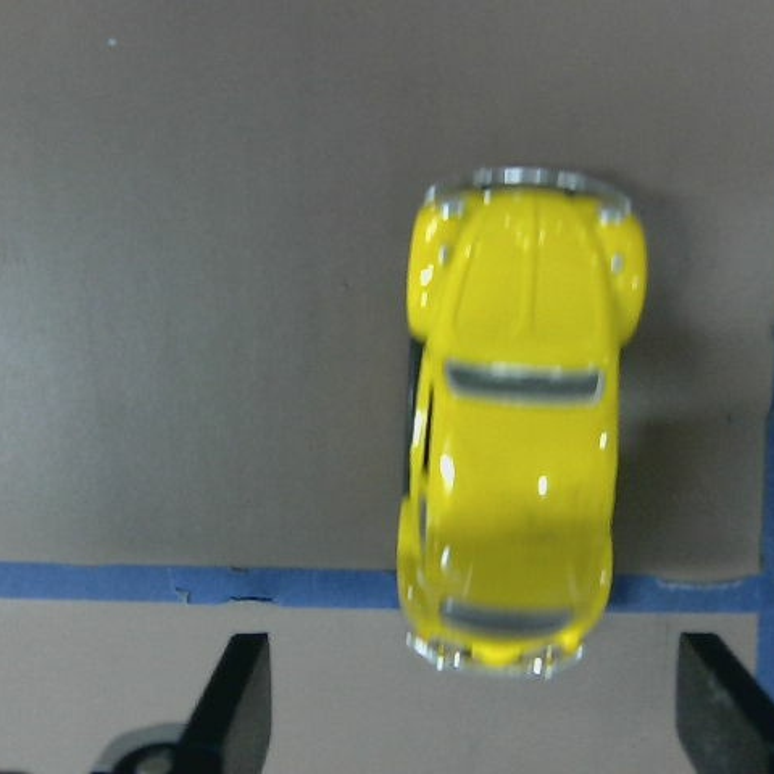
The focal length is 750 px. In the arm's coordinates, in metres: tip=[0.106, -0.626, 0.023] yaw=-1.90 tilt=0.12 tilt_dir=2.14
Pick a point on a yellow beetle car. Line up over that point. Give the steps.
Yellow beetle car: at (528, 274)
Going straight down, the gripper lands at: (470, 657)
Error right in the picture ≈ 0.010 m
Error up in the picture ≈ 0.082 m
Picture right, in the arm's axes = (cos(yaw), sin(yaw)) = (cos(-1.90), sin(-1.90)) = (-0.323, -0.946)
Picture up, in the arm's axes = (-sin(yaw), cos(yaw)) = (0.946, -0.323)
Move = error right × picture right + error up × picture up = 0.010 × (-0.323, -0.946) + 0.082 × (0.946, -0.323) = (0.074, -0.036) m
New position = tip + move = (0.106, -0.626) + (0.074, -0.036) = (0.180, -0.662) m
Length of the move = √(0.074² + (-0.036)²) = 0.082 m
Lined up already (within 0.02 m)? 0.082 ≥ 0.02, so no
